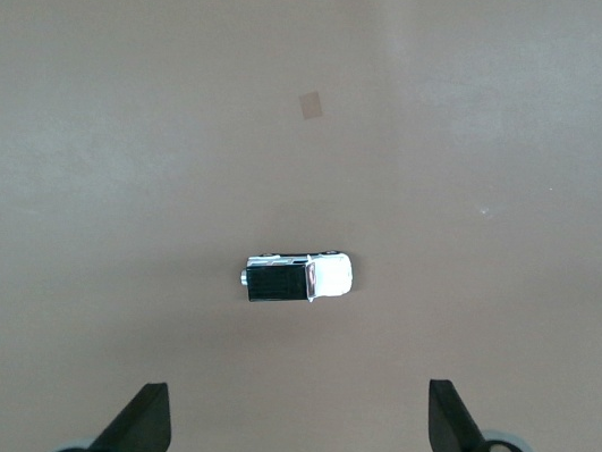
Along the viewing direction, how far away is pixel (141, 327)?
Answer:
60.0cm
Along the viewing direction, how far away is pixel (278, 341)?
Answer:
57.8cm
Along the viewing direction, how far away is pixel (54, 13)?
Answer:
55.2cm
